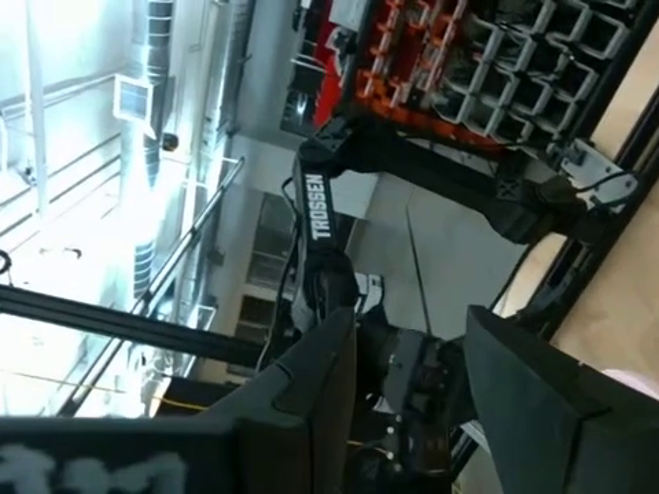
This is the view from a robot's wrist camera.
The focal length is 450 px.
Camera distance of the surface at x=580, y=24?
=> 177.4 cm.
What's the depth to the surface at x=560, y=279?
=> 67.3 cm.
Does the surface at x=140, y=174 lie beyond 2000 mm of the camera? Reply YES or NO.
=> YES.
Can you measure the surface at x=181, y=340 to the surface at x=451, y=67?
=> 181.2 cm.
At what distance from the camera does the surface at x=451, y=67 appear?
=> 202.4 cm.
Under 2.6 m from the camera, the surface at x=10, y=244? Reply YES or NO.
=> NO.
